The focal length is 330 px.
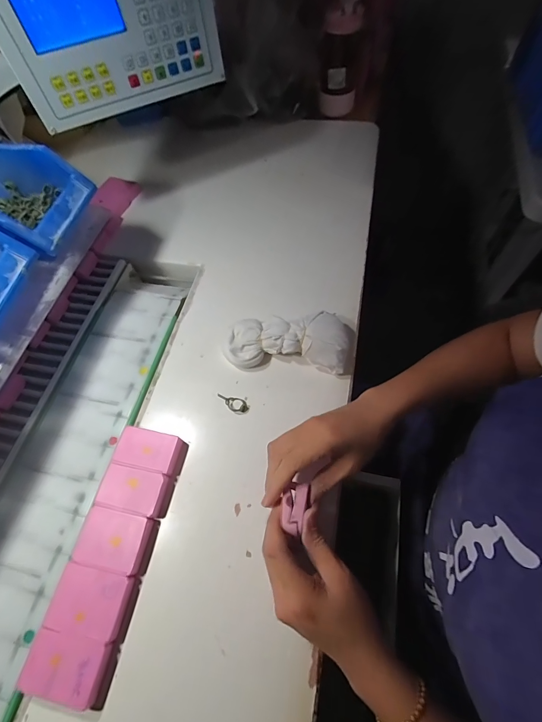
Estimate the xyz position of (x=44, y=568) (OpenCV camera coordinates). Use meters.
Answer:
(-0.232, 0.213, 0.339)

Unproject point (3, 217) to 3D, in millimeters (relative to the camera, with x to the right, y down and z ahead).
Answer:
(-283, -152, 349)

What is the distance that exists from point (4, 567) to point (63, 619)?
0.306 ft

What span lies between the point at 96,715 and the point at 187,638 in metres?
0.09

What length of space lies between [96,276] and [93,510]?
14.32 inches

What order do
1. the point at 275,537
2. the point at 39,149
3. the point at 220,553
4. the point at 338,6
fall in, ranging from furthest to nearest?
the point at 338,6, the point at 39,149, the point at 220,553, the point at 275,537

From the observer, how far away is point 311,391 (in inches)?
16.50

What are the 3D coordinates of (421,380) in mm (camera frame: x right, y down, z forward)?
(161, 21, 353)

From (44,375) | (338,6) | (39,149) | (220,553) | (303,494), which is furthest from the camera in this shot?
(338,6)

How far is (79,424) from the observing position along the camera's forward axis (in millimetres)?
413

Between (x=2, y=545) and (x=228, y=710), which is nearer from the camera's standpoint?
(x=228, y=710)

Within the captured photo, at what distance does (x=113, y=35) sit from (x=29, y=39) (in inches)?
3.50

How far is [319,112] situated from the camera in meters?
0.66

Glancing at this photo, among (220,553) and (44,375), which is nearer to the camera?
(220,553)

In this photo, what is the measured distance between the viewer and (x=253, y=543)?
0.34 metres

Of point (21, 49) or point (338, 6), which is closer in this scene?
point (21, 49)

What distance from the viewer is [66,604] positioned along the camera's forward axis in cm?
31.8

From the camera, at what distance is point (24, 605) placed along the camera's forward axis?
327mm

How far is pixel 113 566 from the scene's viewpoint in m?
0.33

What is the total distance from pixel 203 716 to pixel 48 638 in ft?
0.52

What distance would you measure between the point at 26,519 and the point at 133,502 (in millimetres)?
122

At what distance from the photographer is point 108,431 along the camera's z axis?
1.330 feet

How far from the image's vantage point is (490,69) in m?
0.74
